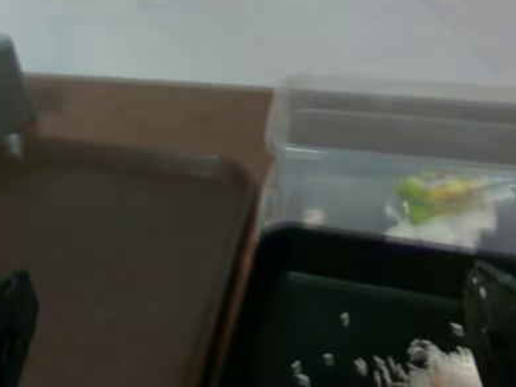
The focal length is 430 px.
left/right distance from the fingertips to the black tray seen at (330, 273)
Measure in cm.
right by 6.5
What's the z-distance of the black tray seen at (330, 273) from the camera? Measure in cm. Digits only.
31.4
